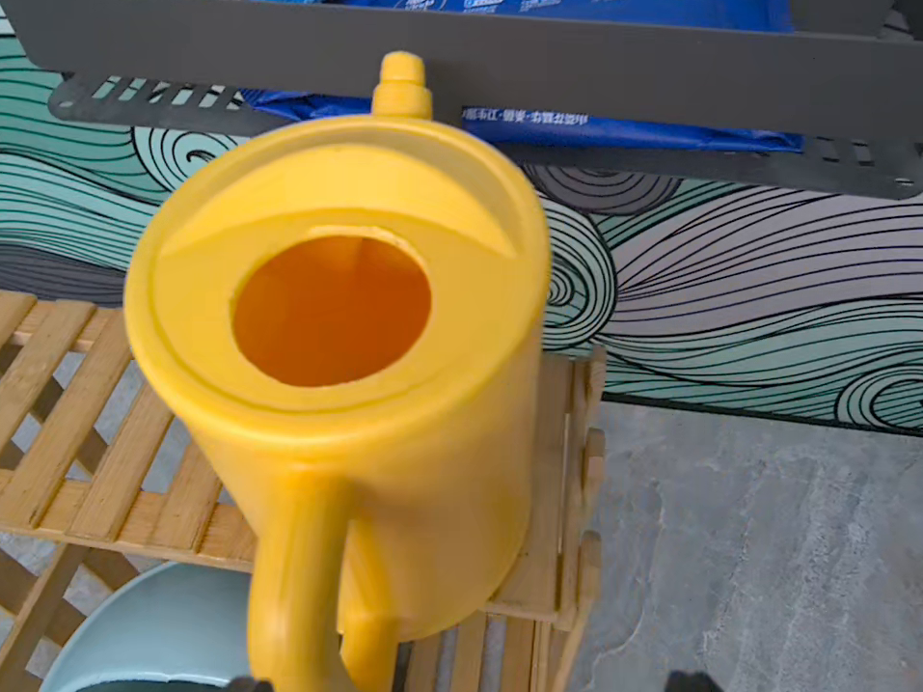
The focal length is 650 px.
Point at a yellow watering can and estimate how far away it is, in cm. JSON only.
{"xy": [339, 269], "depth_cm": 16.0}
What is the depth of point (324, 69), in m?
0.270
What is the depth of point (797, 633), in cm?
47.0
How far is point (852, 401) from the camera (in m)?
0.579
